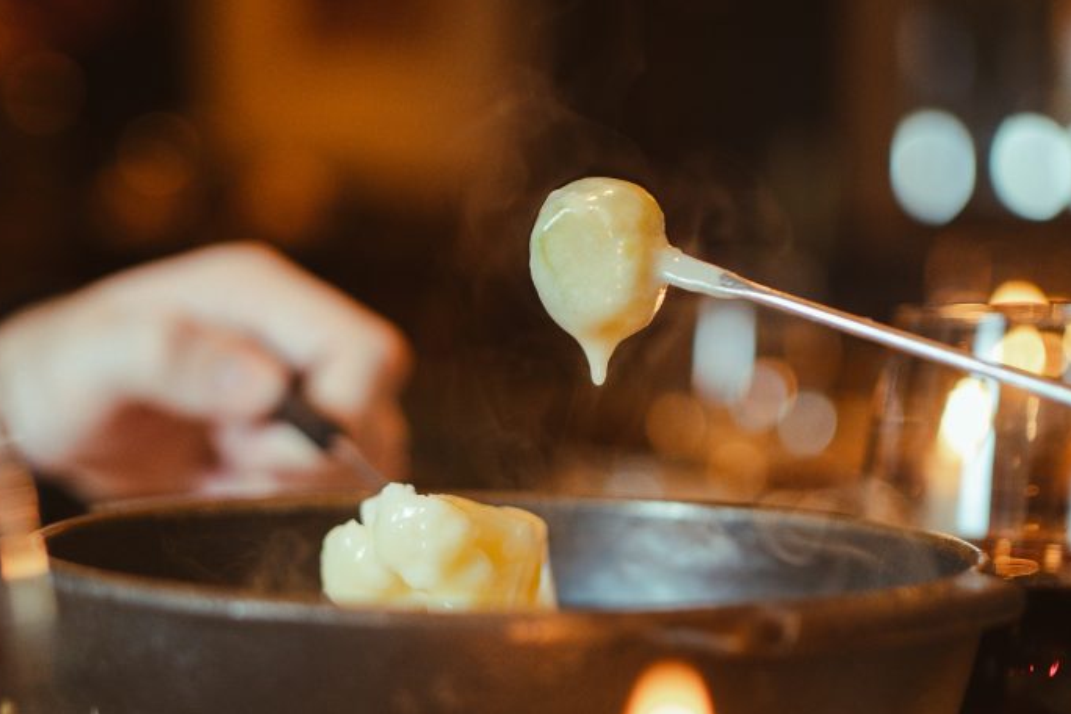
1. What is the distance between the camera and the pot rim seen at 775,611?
About 50.5 centimetres.
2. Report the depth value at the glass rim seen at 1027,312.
About 66.9 centimetres.
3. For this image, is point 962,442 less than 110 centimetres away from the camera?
Yes.
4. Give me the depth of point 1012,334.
About 67.2 centimetres.
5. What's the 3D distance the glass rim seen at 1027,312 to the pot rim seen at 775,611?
About 20.0 centimetres.
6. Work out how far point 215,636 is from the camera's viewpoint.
About 51.4 centimetres.
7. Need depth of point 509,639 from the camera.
About 50.2 centimetres.
